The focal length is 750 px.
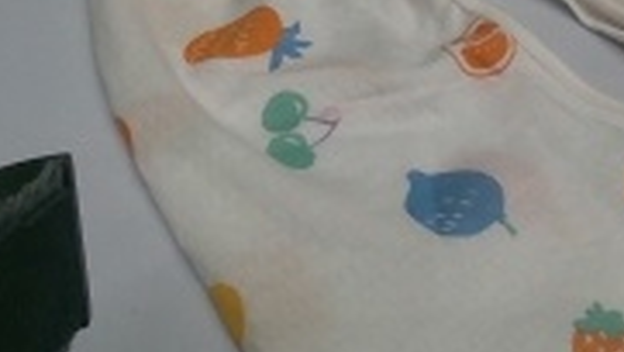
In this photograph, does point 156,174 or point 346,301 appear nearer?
point 346,301

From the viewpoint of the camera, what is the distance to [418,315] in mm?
181

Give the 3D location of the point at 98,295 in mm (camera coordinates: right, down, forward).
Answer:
(-49, 27, 181)

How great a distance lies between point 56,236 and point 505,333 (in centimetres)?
12.8

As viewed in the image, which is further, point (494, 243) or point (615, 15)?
point (615, 15)

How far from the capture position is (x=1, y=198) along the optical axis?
7.4 centimetres

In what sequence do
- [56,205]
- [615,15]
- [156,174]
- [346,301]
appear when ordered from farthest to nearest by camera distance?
[615,15], [156,174], [346,301], [56,205]

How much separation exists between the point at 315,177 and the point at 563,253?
0.07 metres

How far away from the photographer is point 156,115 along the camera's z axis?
0.22m

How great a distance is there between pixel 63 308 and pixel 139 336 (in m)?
0.10

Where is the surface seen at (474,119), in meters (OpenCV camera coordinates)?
(0.051, -0.018, 0.233)

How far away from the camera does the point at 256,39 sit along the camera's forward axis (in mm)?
251

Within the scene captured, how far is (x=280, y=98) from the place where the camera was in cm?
23.3

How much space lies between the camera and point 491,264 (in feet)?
0.64

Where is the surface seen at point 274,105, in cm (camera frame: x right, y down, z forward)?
(-1.1, -2.2, 23.1)

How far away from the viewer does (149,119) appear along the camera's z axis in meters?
0.22

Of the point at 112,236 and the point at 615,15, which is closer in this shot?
the point at 112,236

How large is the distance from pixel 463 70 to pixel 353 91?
39mm

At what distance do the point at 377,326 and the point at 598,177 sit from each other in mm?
89

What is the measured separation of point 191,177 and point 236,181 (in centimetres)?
1.2

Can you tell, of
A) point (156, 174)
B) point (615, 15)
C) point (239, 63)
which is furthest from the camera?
point (615, 15)

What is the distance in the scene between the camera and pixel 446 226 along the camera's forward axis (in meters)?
0.20

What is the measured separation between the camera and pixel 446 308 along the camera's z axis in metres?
0.18
